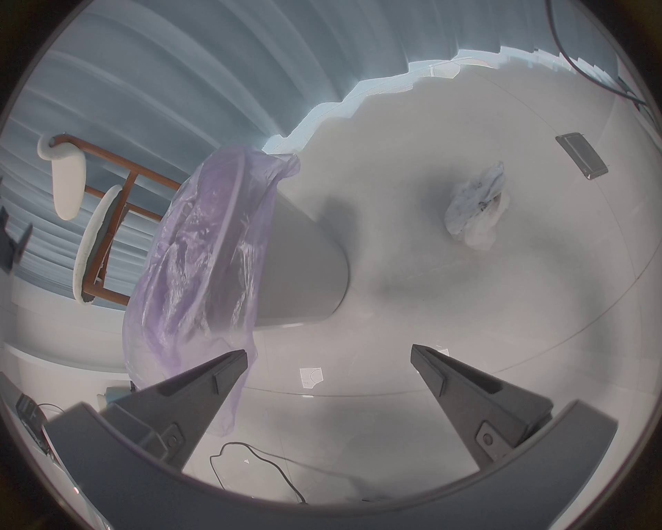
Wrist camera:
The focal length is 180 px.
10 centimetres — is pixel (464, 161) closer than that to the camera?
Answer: Nope.
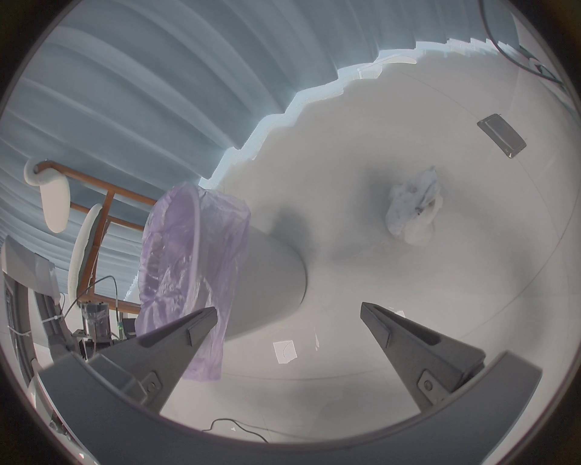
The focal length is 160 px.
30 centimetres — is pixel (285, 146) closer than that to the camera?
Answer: Nope.
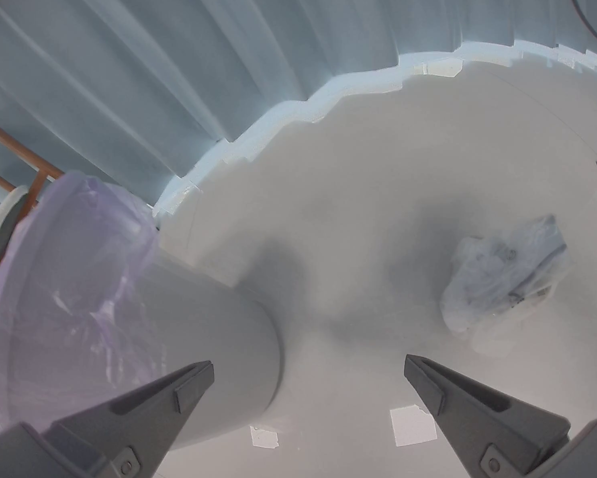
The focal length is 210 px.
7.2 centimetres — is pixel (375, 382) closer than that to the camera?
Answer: Nope.
